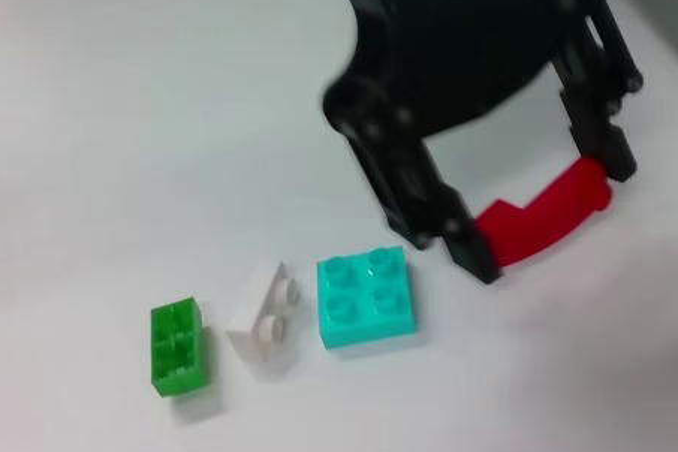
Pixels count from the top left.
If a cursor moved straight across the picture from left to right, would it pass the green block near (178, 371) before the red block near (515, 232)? Yes
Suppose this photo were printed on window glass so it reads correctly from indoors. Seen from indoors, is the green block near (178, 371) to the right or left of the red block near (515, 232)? Left
